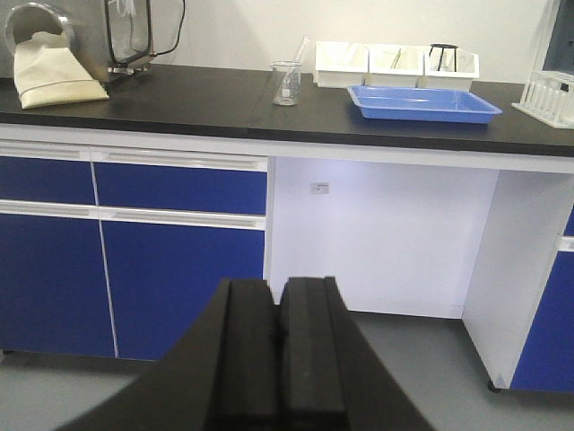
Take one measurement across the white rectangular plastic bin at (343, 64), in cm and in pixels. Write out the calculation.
Real span ≈ 14.9 cm
Edge pixels: (315, 63), (366, 66)
Span in the image = √((366 - 315)² + (66 - 63)²) = 51 px
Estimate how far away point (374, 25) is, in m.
1.484
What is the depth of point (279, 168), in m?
1.330
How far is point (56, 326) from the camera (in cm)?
115.5
